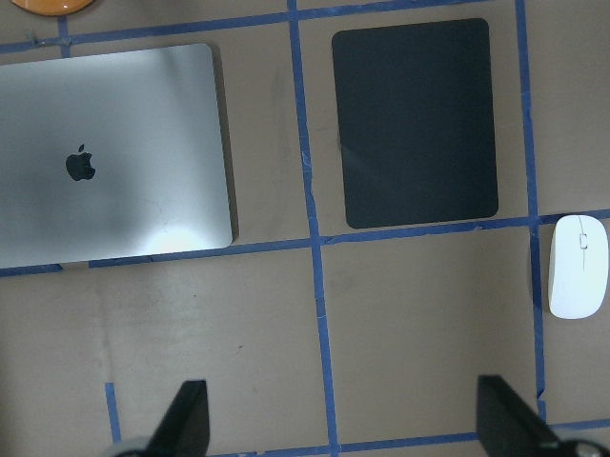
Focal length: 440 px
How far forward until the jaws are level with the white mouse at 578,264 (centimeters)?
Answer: Something like 31 cm.
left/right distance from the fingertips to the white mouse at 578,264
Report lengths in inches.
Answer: For the white mouse at 578,264: 11 in to the right.
